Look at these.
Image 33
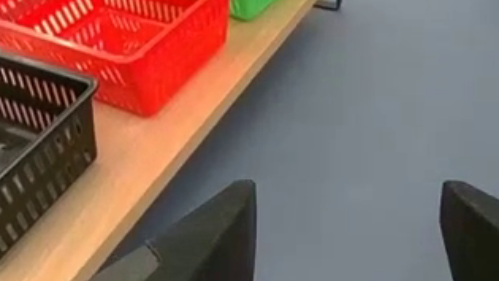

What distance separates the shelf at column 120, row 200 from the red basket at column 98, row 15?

Best guess: 0.199 m.

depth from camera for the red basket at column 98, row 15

About 0.429 m.

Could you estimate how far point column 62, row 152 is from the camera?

Somewhere near 0.277 m.

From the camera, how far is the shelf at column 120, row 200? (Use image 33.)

Close to 0.292 m.

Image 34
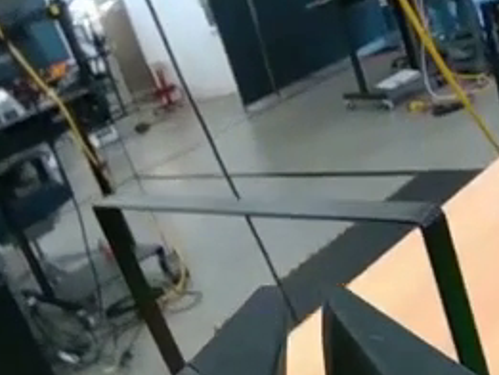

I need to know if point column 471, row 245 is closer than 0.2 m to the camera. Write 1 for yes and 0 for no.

0

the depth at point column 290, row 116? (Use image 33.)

Roughly 0.389 m.

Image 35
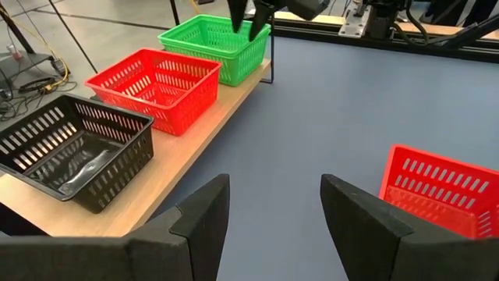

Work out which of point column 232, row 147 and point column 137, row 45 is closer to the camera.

Point column 232, row 147 is closer.

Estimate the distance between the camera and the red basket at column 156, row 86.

Maybe 0.415 m.

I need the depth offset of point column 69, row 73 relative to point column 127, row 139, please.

Around 2.176 m deeper.

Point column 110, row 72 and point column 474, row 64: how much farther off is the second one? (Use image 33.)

0.097 m behind.

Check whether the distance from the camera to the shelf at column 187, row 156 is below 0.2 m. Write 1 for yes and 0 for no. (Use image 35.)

0

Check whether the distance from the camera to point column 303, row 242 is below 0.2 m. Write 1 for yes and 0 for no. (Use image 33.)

0

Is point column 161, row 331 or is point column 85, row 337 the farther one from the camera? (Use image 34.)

That's point column 85, row 337.

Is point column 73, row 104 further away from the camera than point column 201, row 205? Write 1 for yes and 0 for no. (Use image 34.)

1

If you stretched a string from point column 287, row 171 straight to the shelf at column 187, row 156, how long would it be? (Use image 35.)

Roughly 0.130 m in a straight line.

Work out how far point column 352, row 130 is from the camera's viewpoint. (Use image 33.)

It's about 0.371 m away.

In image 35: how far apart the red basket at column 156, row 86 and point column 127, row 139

It's about 0.137 m.

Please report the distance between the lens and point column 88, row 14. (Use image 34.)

Approximately 5.173 m.

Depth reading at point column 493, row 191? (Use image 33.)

It's roughly 0.318 m from the lens.

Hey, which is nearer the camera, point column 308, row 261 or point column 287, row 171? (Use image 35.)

It looks like point column 308, row 261 is nearer.

